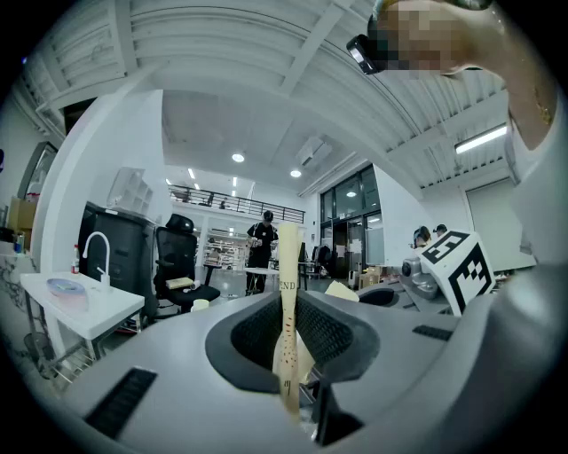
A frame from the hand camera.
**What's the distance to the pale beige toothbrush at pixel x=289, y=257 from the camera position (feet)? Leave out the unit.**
0.3

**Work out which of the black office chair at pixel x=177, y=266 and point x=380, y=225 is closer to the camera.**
black office chair at pixel x=177, y=266

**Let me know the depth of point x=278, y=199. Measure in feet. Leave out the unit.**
21.4

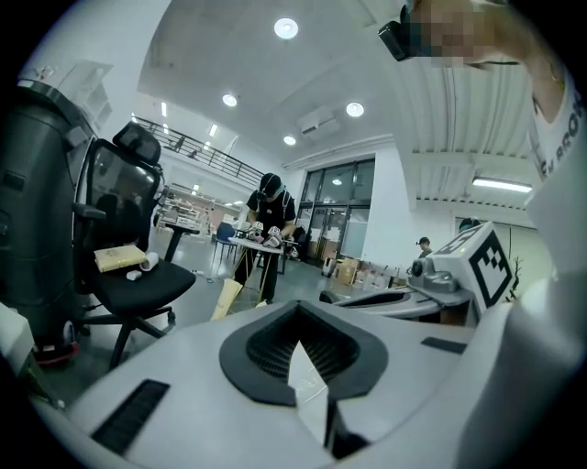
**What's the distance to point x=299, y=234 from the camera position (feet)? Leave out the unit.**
16.2

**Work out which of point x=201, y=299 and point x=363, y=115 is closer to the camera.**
point x=201, y=299

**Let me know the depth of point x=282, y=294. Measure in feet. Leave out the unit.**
5.8

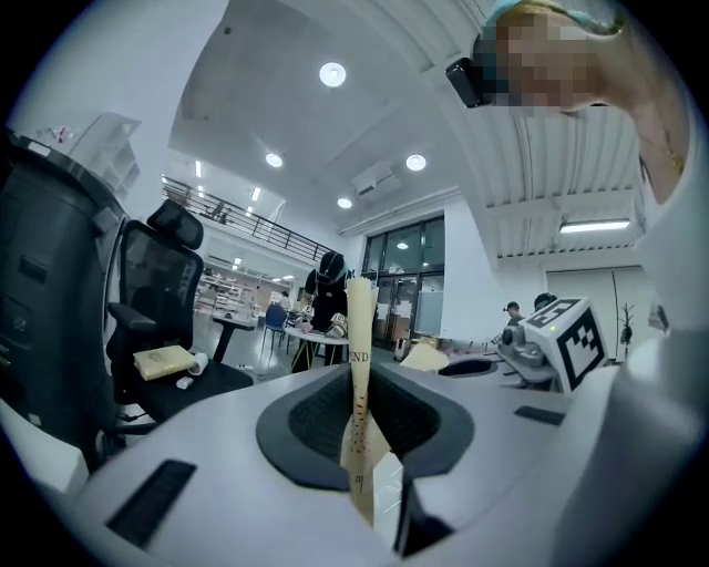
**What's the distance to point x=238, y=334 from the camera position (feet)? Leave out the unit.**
8.9

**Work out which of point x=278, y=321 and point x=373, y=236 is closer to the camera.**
point x=278, y=321

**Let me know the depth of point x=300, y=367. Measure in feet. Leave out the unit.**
4.4

